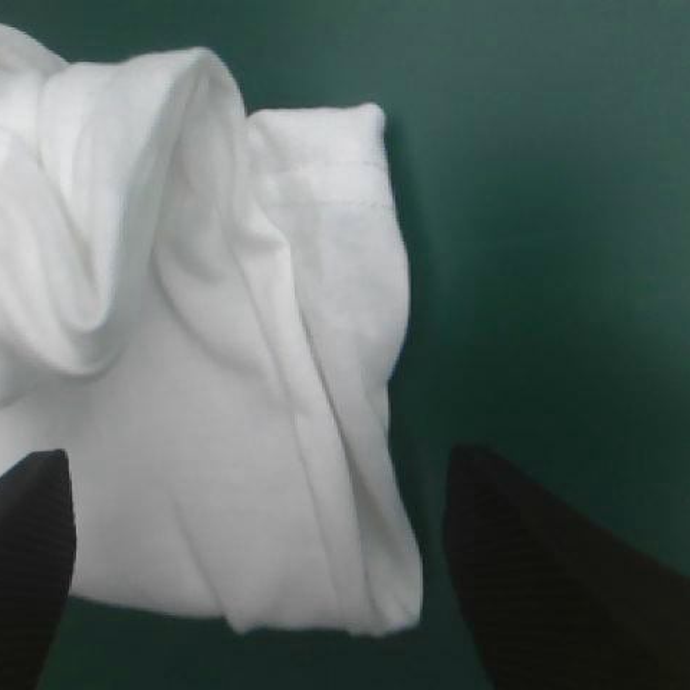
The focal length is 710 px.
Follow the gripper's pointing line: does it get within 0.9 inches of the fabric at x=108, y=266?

No

